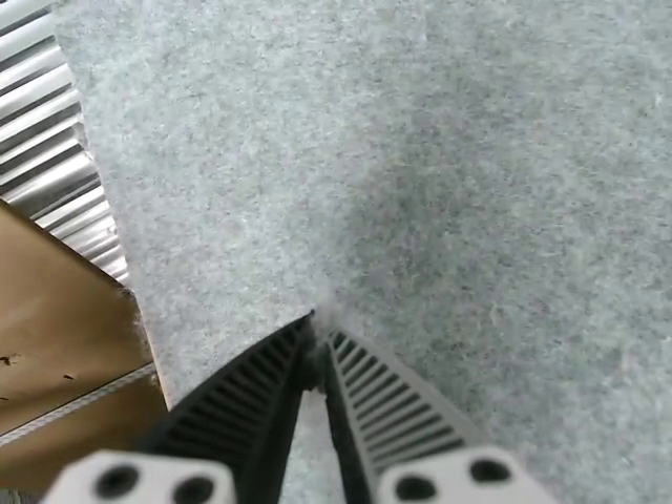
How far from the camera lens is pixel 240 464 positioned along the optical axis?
0.084m

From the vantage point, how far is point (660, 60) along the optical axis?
238mm

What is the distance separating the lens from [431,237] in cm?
22.7

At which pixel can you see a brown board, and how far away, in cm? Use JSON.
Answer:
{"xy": [53, 316], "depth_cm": 53.0}

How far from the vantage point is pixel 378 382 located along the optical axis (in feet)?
0.345

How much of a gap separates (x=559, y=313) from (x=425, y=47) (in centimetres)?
16.4

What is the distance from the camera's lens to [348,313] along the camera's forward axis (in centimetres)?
22.2

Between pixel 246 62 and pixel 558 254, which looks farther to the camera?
pixel 246 62

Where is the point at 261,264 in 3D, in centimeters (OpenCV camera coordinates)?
(-3.8, 0.7, 24.1)

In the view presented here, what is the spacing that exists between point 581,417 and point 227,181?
204 millimetres

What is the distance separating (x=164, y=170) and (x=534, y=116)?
20.4 cm

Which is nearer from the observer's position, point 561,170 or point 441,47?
point 561,170

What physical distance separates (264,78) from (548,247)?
188 millimetres

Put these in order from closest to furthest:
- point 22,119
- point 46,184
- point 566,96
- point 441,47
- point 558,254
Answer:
point 558,254
point 566,96
point 441,47
point 22,119
point 46,184

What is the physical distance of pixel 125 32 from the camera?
328 mm

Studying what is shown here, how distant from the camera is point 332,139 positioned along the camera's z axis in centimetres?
26.0

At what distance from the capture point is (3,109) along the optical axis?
0.385 metres

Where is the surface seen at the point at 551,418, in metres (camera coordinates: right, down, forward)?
(0.085, 0.066, 0.188)
